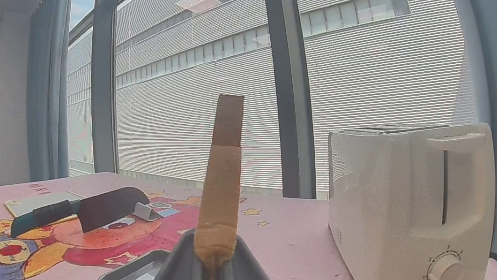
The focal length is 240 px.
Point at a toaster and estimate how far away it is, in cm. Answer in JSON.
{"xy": [411, 210], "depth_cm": 15.4}
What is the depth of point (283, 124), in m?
0.836
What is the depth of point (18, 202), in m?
0.504
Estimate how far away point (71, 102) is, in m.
2.281
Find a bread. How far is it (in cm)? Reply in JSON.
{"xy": [221, 177], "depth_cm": 8.8}
